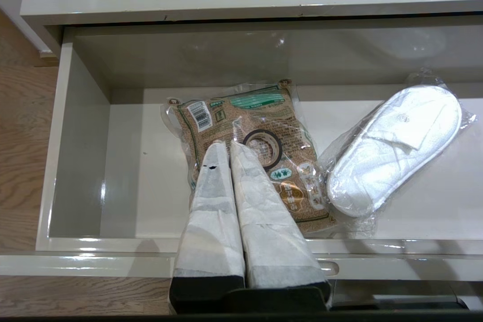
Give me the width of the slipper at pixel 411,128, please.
About 4 inches.
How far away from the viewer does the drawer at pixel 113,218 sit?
About 19 inches from the camera.
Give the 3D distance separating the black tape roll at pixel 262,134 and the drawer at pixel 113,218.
Straight line: 11 inches.
